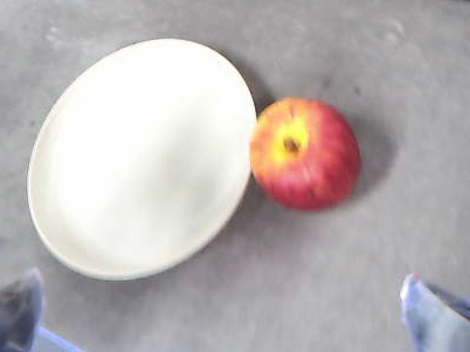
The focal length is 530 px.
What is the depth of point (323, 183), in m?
0.315
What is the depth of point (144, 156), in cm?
44.2
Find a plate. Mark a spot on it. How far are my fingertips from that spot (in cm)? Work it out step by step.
Where the fingertips would meet: at (226, 289), depth ≈ 13.4 cm
Plate: at (142, 154), depth ≈ 44.3 cm
Forward = object depth - fingertip depth = 44.3 - 13.4 = 30.9 cm
Right of the fingertips ≈ -7.1 cm
Down from the fingertips ≈ -5.4 cm
Straight-line distance = √(forward² + right² + down²) = √(30.9² + (-7.1)² + (-5.4)²) = 32.2 cm
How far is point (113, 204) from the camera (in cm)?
43.4
